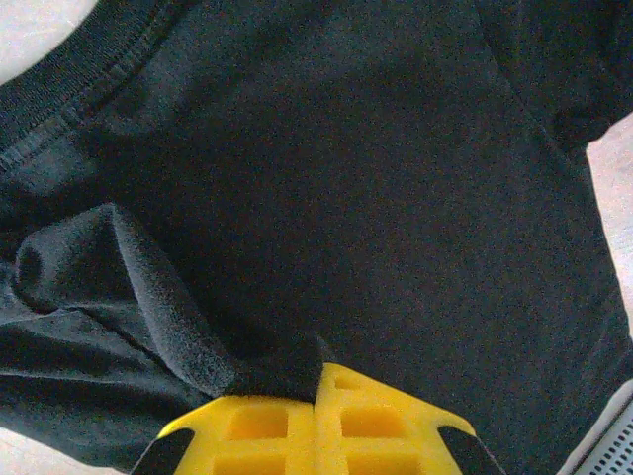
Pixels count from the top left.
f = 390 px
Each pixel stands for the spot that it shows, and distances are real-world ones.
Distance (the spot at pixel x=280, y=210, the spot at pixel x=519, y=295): 9.9 inches
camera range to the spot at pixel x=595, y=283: 15.7 inches
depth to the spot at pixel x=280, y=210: 8.3 inches
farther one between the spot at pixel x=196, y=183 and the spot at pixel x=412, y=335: the spot at pixel x=412, y=335
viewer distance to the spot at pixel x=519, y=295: 13.5 inches
